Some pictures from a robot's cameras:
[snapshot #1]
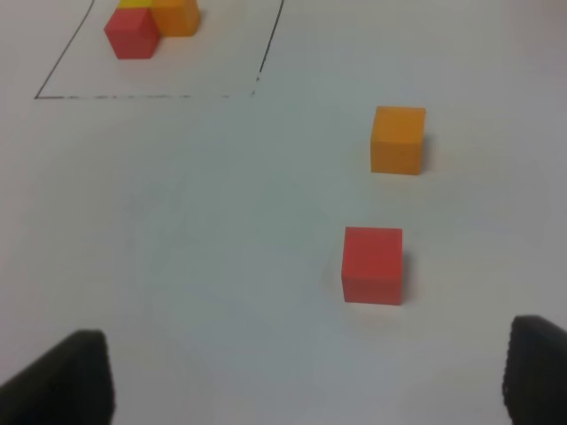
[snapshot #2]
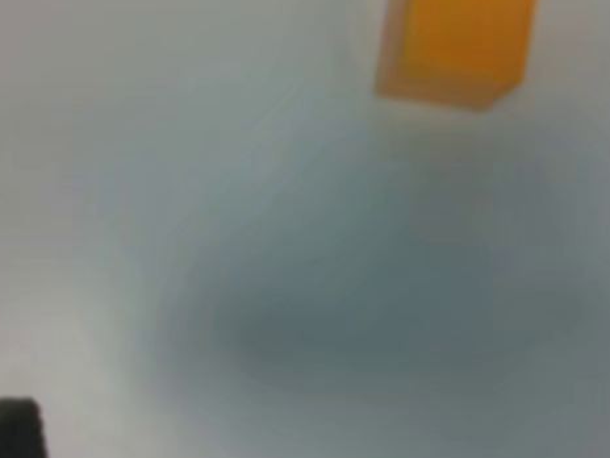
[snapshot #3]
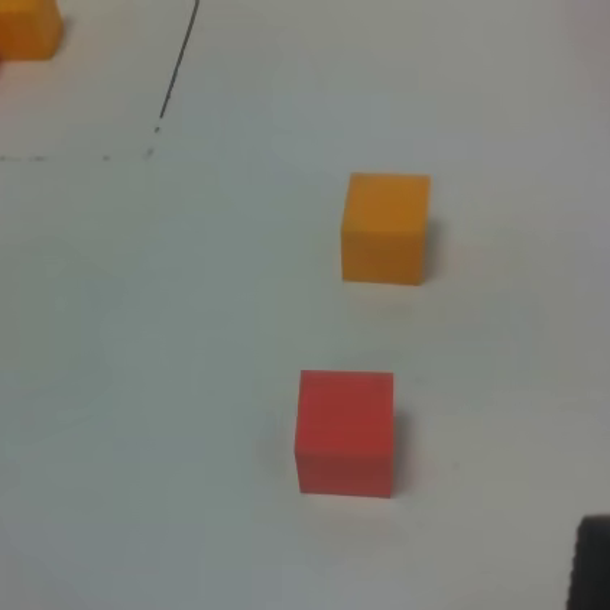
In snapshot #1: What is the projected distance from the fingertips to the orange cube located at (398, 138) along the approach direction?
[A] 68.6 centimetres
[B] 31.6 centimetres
B
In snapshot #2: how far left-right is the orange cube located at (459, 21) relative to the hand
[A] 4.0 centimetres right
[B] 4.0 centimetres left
A
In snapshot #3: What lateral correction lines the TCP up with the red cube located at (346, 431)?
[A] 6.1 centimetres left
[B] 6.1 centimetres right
B
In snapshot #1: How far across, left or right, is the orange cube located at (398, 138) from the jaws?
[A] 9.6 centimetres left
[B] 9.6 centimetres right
B
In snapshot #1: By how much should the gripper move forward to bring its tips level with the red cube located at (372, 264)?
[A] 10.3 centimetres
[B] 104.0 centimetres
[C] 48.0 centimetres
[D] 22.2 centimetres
D
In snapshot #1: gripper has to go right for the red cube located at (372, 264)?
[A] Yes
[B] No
A
